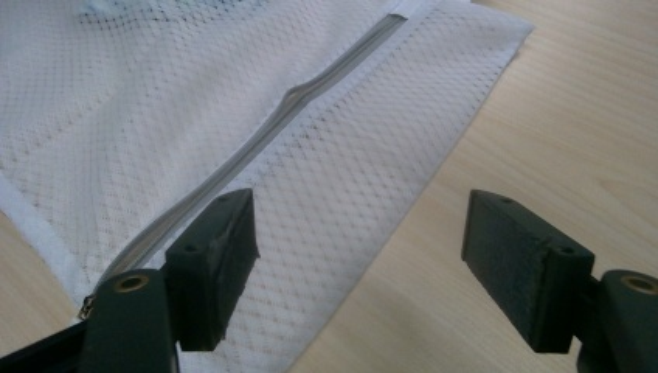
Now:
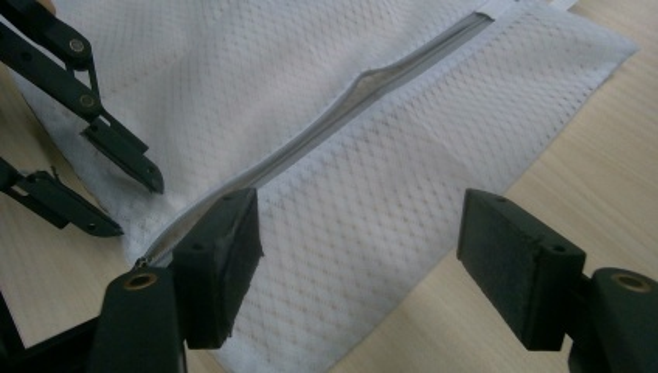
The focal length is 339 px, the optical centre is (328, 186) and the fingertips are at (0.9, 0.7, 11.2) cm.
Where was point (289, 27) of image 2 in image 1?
[214, 50]
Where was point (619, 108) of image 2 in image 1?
[528, 80]
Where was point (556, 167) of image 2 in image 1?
[479, 141]
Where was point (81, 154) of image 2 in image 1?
[20, 209]
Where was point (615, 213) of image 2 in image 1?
[537, 175]
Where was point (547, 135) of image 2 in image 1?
[467, 115]
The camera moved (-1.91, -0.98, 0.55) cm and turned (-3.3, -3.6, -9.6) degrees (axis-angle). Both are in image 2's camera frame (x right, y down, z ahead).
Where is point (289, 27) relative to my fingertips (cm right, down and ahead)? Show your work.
In image 1: (214, 50)
Lens distortion: small
Without the rotation = (214, 50) rotated by (3.3, 3.6, 9.6) degrees = (260, 14)
Shift in x = 260 - 289 = -29 px
Pixels from centre = 260 - 328 = -68 px
Depth = (focal length · move right - pixels from centre · move ahead) / shift = (339 · (-1.91) - (-68) · 0.55) / (-29) = (-647.49 - (-37.4)) / (-29) = -610.09 / (-29) = 21.0 cm
Right of the camera = (x - centre x) · depth / focal length = (289 - 328) · 21.0 / 339 = -2.4 cm
Down from the camera = (y - centre y) · depth / focal length = (27 - 186) · 21.0 / 339 = -9.8 cm
Offset = (right, down, depth) - fingertips = (-2.4, -9.8, 21.0) - (0.9, 0.7, 11.2) = (-3.3, -10.5, 9.8) cm
Would the fingertips close on that exact spot? no
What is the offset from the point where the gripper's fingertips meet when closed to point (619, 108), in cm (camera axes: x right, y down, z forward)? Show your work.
In image 1: (528, 80)
Lens distortion: small
Without the rotation = (528, 80) rotated by (3.3, 3.6, 9.6) degrees = (579, 92)
Shift in x = 579 - 619 = -40 px
Pixels from centre = 579 - 328 = 251 px
Depth = (focal length · move right - pixels from centre · move ahead) / shift = (339 · (-1.91) - 251 · 0.55) / (-40) = (-647.49 - 138.05) / (-40) = -785.54 / (-40) = 19.6 cm
Right of the camera ≈ 17.1 cm
Down from the camera ≈ -4.6 cm
Offset = (right, down, depth) - fingertips = (17.1, -4.6, 19.6) - (0.9, 0.7, 11.2) = (16.2, -5.3, 8.4) cm
Would the fingertips close on that exact spot? no
